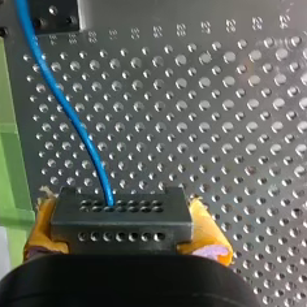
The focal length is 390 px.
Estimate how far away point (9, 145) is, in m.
0.425
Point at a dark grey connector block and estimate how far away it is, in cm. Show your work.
Pixel: (121, 215)
Edges: (51, 220), (190, 220)
Size in pixels = 190 - 51 = 139 px
Actual size ~ 4.2 cm
Distance = focal length * actual size / size in pixels = 390 * 4.2 / 139 = 11.8 cm
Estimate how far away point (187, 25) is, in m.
0.326
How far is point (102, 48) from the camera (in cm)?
35.6
